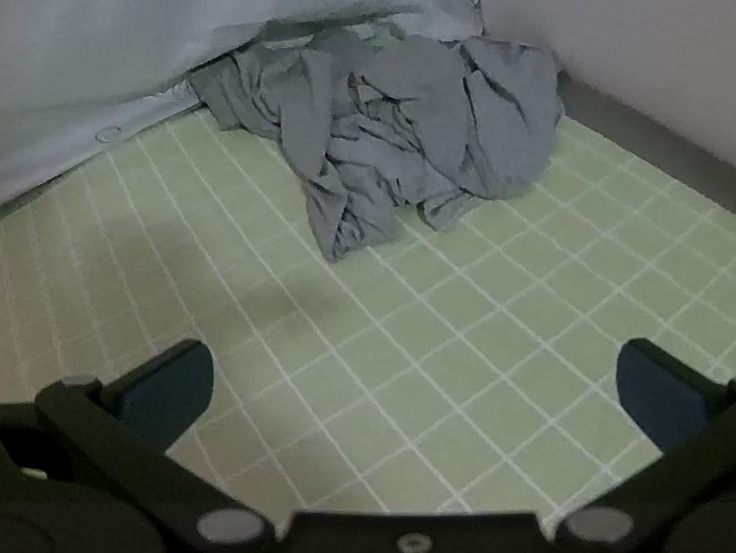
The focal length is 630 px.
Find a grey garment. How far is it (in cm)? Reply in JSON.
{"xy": [432, 126], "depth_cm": 58.1}
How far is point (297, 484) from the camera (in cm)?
36.1
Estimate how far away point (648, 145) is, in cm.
58.4
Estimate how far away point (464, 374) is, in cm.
41.6
